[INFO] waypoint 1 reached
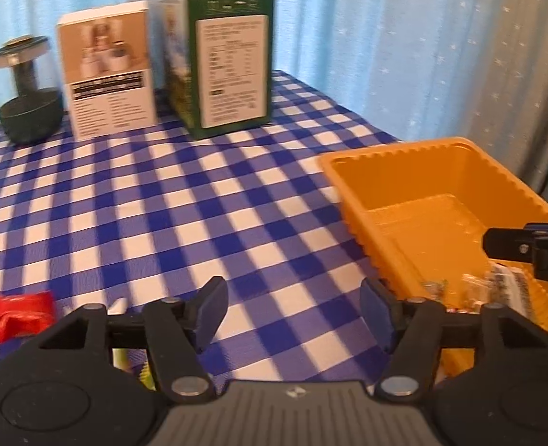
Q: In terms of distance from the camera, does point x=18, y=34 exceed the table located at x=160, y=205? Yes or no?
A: Yes
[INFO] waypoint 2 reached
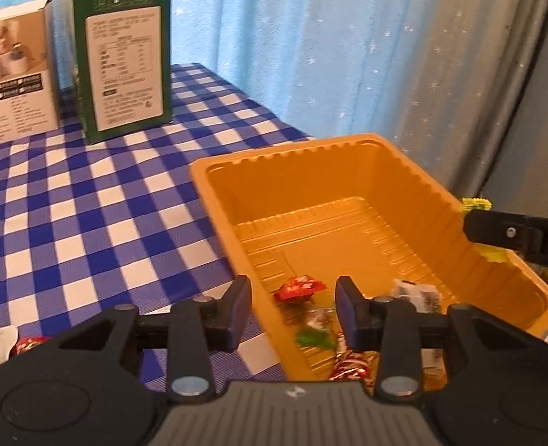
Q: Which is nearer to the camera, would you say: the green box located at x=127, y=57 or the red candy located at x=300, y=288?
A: red candy
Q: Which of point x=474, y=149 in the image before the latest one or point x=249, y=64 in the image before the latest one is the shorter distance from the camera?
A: point x=474, y=149 in the image before the latest one
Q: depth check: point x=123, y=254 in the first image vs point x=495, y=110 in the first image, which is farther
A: point x=495, y=110 in the first image
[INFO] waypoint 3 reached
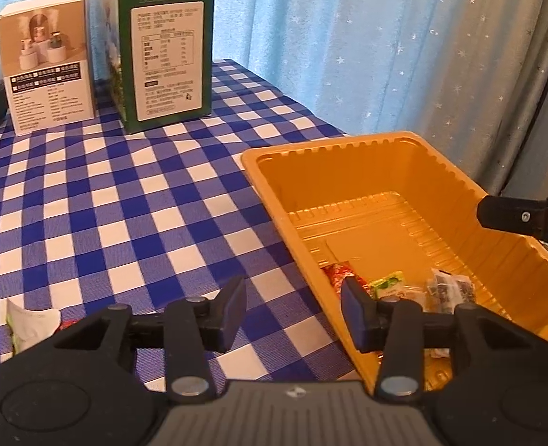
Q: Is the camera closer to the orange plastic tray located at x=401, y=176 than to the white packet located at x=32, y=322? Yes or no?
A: No
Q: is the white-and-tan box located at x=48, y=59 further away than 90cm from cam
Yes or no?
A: No
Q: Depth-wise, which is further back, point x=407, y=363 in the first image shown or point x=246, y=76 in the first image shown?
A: point x=246, y=76 in the first image shown
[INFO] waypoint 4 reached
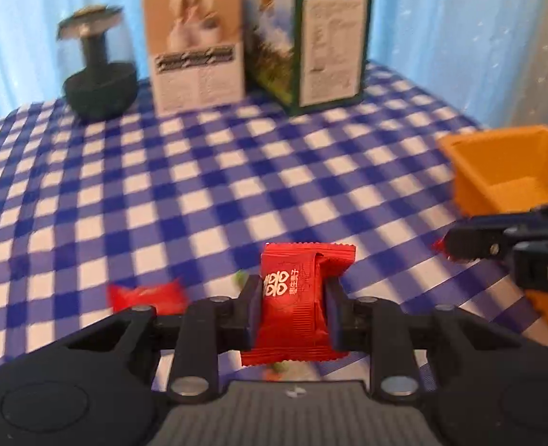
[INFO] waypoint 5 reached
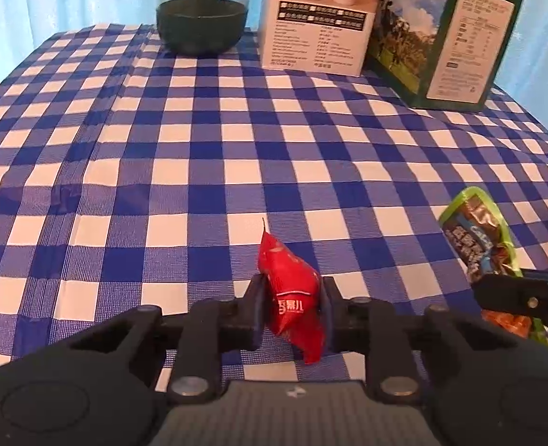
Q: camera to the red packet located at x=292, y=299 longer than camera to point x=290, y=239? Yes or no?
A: No
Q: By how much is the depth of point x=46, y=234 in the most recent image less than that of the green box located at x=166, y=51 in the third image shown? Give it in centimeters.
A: 18.3
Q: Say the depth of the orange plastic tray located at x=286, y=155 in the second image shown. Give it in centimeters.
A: 33.9
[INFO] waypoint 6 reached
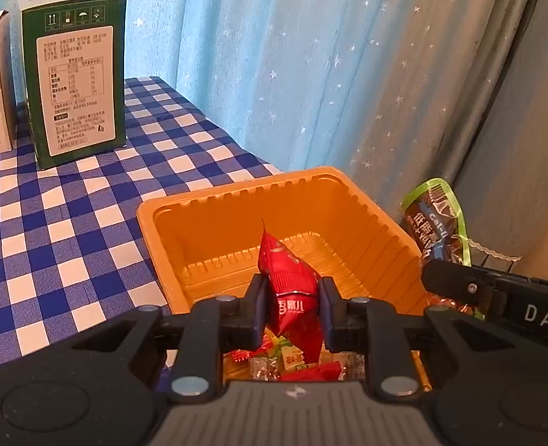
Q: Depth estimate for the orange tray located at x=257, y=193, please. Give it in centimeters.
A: 33.9
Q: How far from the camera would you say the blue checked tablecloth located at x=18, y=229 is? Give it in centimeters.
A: 31.2
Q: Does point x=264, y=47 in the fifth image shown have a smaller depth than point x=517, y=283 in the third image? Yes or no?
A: No
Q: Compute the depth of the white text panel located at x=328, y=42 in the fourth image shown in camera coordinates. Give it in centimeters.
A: 42.6
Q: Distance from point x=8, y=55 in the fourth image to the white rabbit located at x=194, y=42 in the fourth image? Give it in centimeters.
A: 60.7
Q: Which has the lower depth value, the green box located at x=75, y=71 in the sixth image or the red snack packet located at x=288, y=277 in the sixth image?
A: red snack packet
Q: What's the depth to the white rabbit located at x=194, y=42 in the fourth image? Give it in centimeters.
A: 43.9
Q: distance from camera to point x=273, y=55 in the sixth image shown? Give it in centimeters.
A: 77.3
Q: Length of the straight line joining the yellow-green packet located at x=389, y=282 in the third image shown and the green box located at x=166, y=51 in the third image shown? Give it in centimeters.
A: 37.2
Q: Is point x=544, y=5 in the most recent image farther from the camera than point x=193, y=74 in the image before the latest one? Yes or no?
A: Yes
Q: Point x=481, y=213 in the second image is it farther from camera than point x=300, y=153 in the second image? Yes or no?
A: No
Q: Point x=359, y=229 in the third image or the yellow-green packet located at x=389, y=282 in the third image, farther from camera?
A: point x=359, y=229 in the third image
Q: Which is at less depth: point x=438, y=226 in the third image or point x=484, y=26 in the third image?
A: point x=438, y=226 in the third image
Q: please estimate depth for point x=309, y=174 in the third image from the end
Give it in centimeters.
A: 39.5
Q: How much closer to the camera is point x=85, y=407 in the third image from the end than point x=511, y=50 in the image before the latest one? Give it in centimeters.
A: 57.6
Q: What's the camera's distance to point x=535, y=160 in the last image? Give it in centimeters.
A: 85.2
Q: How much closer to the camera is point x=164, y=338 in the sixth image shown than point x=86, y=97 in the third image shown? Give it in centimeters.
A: 36.1
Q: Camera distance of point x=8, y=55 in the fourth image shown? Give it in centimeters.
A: 63.1
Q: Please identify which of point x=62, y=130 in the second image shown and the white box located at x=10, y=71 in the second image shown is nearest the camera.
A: white box located at x=10, y=71 in the second image shown
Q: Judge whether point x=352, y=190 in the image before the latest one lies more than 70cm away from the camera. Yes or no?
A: No
